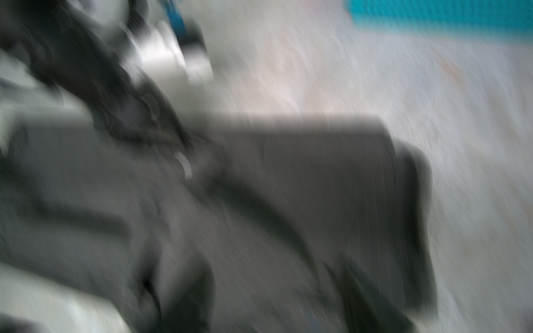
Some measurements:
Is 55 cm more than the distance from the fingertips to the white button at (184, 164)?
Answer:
yes
